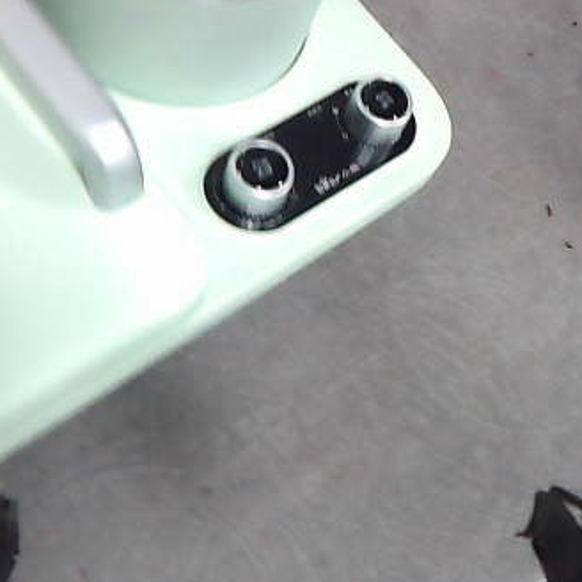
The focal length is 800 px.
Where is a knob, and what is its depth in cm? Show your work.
Position in the image: (258, 180)
Endpoints: (254, 217), (263, 140)
Size in the image = √((263 - 254)² + (217 - 140)²) = 78 px
True size ≈ 3.8 cm
Depth = focal length × true size / size in the image = 800 × 3.8 / 78 = 39.0 cm
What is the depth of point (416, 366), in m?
0.45
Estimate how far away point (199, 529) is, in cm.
39.2
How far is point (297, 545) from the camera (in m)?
0.40
